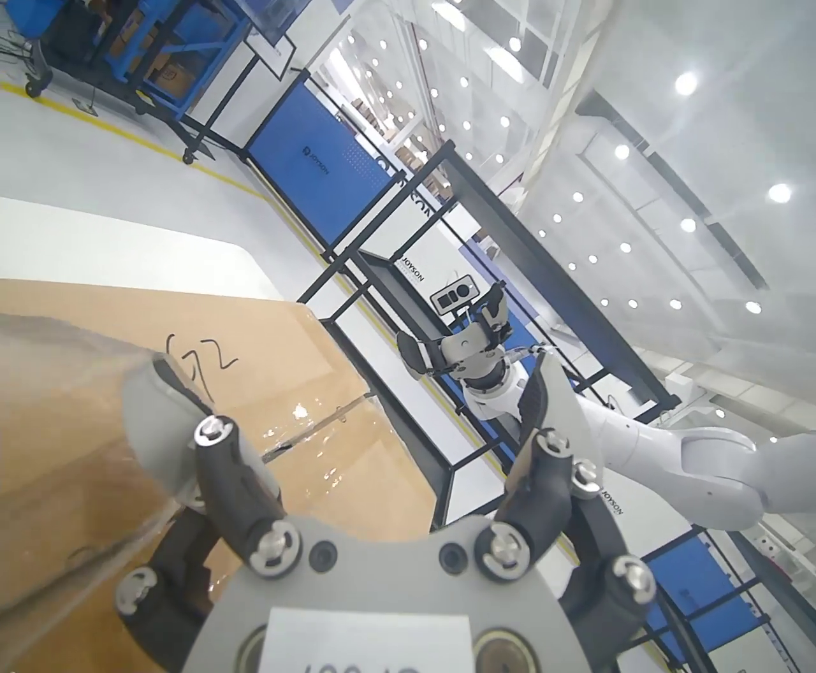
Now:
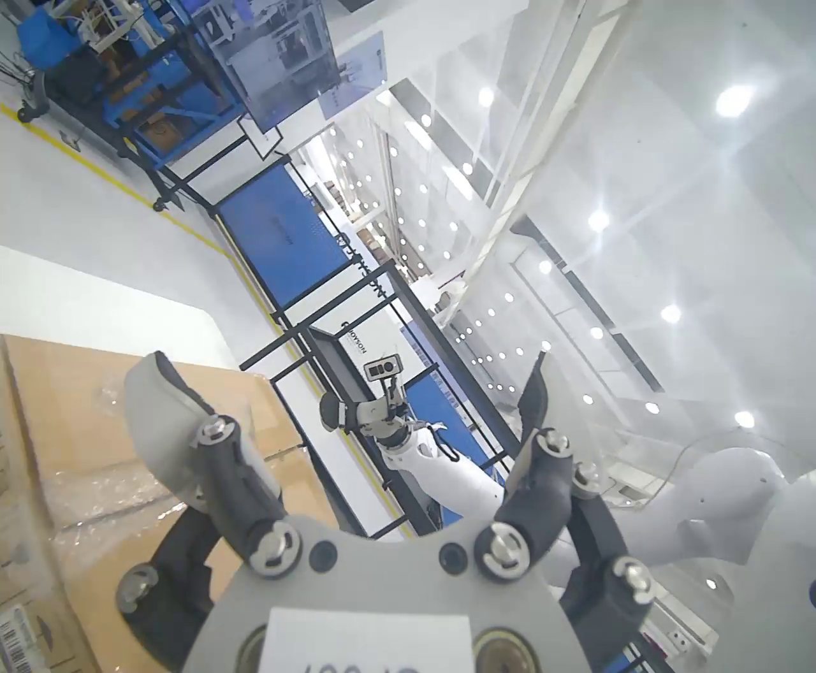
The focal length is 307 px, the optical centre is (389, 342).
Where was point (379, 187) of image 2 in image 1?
[412, 92]
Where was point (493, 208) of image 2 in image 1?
[551, 87]
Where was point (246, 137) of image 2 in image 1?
[257, 58]
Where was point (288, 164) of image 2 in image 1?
[308, 81]
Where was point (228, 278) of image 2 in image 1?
[270, 223]
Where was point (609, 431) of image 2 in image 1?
[701, 339]
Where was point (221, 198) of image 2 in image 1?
[248, 138]
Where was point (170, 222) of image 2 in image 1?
[203, 172]
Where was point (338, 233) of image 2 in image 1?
[378, 155]
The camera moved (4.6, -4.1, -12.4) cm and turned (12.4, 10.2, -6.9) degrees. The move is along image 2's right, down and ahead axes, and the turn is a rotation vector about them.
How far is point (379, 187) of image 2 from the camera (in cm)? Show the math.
Match in image 1: (412, 92)
Lens distortion: too large to triangulate
Depth by eye ≈ 535.1 cm
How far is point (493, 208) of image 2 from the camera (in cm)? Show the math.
Match in image 1: (551, 87)
Lens distortion: too large to triangulate
Depth by eye ≈ 486.2 cm
